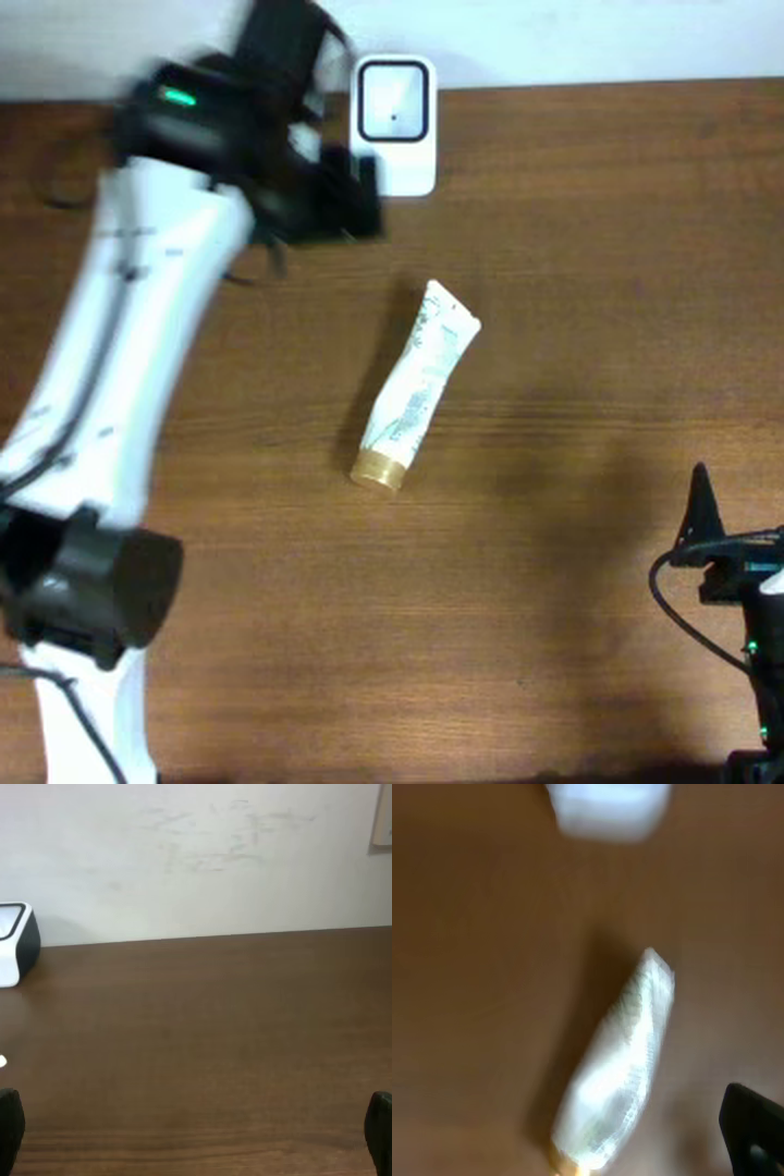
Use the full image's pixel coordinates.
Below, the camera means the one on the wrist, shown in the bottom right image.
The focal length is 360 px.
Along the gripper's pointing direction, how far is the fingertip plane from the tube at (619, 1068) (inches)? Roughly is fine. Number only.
6
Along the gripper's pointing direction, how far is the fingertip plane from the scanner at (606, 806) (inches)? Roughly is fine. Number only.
11
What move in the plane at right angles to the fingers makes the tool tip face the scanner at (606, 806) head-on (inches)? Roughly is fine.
2 right; 3 up
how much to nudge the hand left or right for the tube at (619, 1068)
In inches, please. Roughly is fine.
2 right
